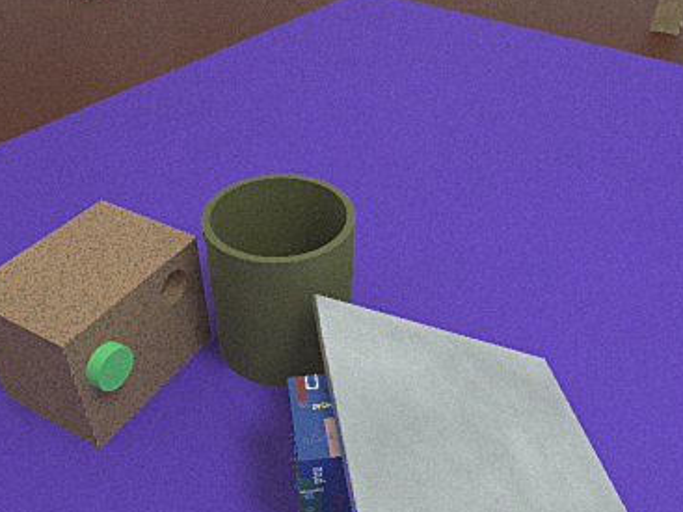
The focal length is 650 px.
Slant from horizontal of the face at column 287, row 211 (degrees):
90°
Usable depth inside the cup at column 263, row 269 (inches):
3.9 in
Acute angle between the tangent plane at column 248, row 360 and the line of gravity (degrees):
1°
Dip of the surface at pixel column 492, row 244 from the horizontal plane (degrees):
0°
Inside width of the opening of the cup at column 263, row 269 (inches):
3.2 in
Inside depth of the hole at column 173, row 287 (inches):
0.5 in
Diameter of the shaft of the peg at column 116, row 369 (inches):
1.0 in
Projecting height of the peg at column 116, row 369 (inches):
0.3 in
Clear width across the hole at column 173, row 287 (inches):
0.9 in
